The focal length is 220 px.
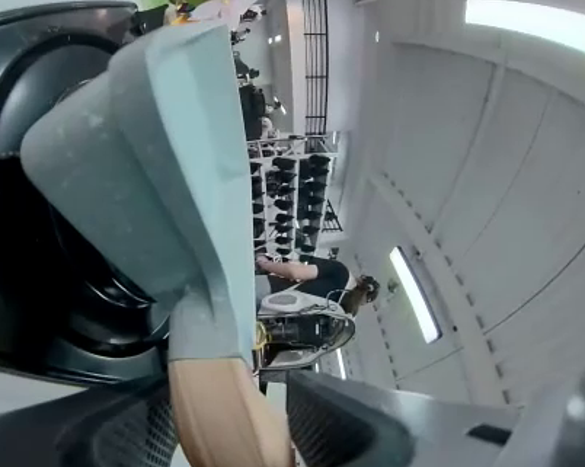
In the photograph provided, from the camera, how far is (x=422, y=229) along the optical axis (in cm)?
275.9

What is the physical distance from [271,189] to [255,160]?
18.26 inches

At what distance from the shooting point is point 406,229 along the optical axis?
2869 mm

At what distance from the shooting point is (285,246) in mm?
3669

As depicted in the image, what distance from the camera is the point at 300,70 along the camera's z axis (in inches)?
264.57

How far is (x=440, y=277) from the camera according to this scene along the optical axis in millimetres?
2331

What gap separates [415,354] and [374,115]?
3.607m

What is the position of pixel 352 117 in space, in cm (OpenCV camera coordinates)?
(234.5, -429.8, 799.5)

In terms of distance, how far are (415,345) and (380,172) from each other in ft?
8.788

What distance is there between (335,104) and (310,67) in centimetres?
151.4

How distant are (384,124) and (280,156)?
191.7cm

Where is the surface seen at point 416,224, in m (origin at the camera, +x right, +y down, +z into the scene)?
(1.623, -0.140, 2.832)

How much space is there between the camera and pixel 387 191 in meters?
3.377

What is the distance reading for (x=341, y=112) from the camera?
7.857 metres

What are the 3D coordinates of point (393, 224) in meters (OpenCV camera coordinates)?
(1.543, -0.153, 3.376)

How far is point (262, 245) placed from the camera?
3.560 meters

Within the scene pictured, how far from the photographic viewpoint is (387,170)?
3500 mm

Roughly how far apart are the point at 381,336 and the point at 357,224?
2.119 m
